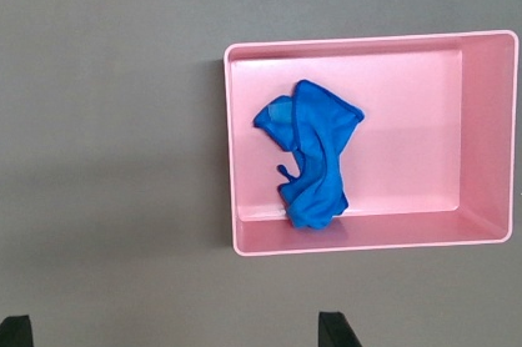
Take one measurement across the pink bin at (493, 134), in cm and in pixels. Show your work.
True size ≈ 33.6 cm
Edge pixels: (229, 150), (513, 136)
Size in the image = √((513 - 229)² + (150 - 136)²) = 284 px
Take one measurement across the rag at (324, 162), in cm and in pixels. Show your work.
True size ≈ 17.7 cm
Edge pixels: (295, 83), (343, 212)
Size in the image = √((343 - 295)² + (212 - 83)²) = 138 px
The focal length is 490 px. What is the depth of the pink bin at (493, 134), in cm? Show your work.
Distance from the camera = focal length · true size / size in the image = 490 · 33.6 / 284 = 58.0 cm
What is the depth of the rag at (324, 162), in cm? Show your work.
Distance from the camera = focal length · true size / size in the image = 490 · 17.7 / 138 = 62.8 cm
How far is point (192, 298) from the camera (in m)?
0.670
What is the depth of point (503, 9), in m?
0.609
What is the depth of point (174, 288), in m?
0.669
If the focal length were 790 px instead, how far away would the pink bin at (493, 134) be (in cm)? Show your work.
Distance from the camera = focal length · true size / size in the image = 790 · 33.6 / 284 = 93.5 cm
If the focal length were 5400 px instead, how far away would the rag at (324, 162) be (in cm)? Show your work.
Distance from the camera = focal length · true size / size in the image = 5400 · 17.7 / 138 = 692.6 cm
